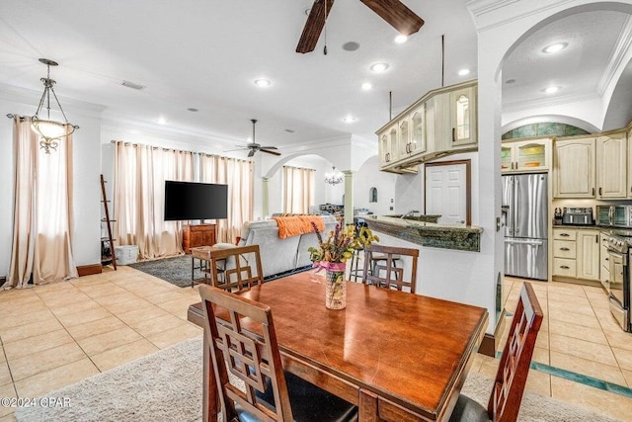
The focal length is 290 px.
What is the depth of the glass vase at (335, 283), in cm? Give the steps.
Endpoints: (335, 262), (335, 310)
Actual size ≈ 23.4 cm
Size in the image = 310 − 262 = 48 px
Depth = focal length × actual size ÷ size in the image = 290 × 23.4 ÷ 48 = 141.4 cm
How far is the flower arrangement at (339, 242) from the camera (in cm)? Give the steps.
Endpoints: (311, 261), (367, 226)
Actual size ≈ 32.9 cm
Size in the image = √((367 − 311)² + (261 − 226)²) = 66 px
Depth = focal length × actual size ÷ size in the image = 290 × 32.9 ÷ 66 = 144.6 cm
